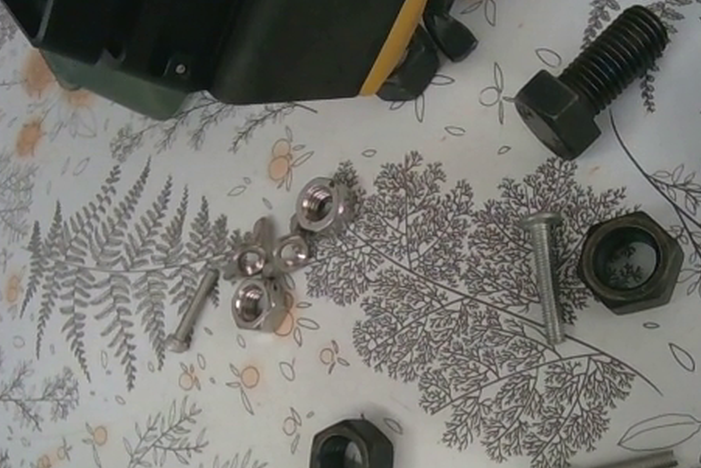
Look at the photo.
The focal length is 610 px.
Would someone who claims the black nut at <627, 291> lies right of the image centre be mistaken?
A: yes
B: no
B
Nudging the slim silver screw at <540, 224> so it sits nearer the image's vertical centre line means moving it which way, left or right?
A: right
B: left
B
